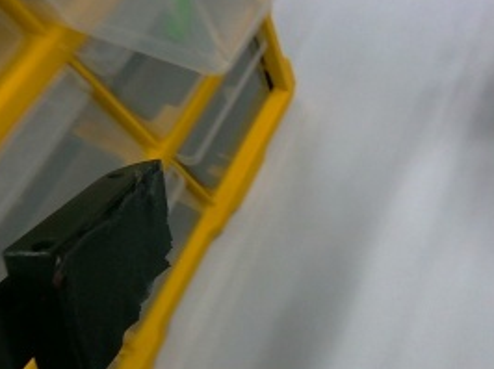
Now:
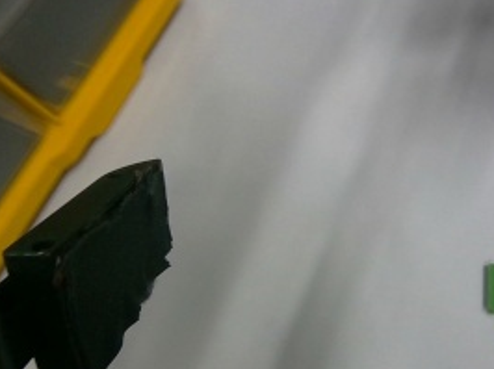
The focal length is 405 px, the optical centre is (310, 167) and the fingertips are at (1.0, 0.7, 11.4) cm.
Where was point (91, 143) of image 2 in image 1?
[230, 217]
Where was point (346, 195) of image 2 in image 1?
[424, 260]
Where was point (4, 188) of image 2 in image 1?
[178, 253]
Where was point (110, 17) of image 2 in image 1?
[245, 121]
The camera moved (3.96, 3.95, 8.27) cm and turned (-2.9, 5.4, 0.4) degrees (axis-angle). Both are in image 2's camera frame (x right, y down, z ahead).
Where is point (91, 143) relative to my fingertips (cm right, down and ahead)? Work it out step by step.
In image 1: (230, 217)
Lens distortion: small
Corrected for the turn = (230, 217) rotated by (2.9, -5.4, -0.4) degrees = (190, 198)
Disparity in x = 190 - 91 = 99 px
Pixels from centre = 190 - 310 = -120 px
Depth = (focal length * move right - pixels from centre * move ahead) / disparity = (405 * 3.96 - (-120) * 8.27) / 99 = (1603.8 - (-992.4)) / 99 = 2596.2 / 99 = 26.2 cm
Right of the camera = (x - centre x) * depth / focal length = (91 - 310) * 26.2 / 405 = -14.2 cm
Down from the camera = (y - centre y) * depth / focal length = (143 - 167) * 26.2 / 405 = -1.6 cm
From the fingertips = (right, down, depth) - fingertips = (-14.2, -1.6, 26.2) - (1.0, 0.7, 11.4) = (-15.2, -2.3, 14.8) cm
Between the fingers? no
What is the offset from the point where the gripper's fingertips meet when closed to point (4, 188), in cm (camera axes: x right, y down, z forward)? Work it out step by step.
In image 1: (178, 253)
Lens distortion: small
Corrected for the turn = (178, 253) rotated by (2.9, -5.4, -0.4) degrees = (136, 236)
Disparity in x = 136 - 4 = 132 px
Pixels from centre = 136 - 310 = -174 px
Depth = (focal length * move right - pixels from centre * move ahead) / disparity = (405 * 3.96 - (-174) * 8.27) / 132 = (1603.8 - (-1438.98)) / 132 = 3042.78 / 132 = 23.1 cm
Right of the camera: about -17.7 cm
Down from the camera: about 1.2 cm
From the fingertips = (right, down, depth) - fingertips = (-17.7, 1.2, 23.1) - (1.0, 0.7, 11.4) = (-18.7, 0.5, 11.7) cm
Between the fingers? no
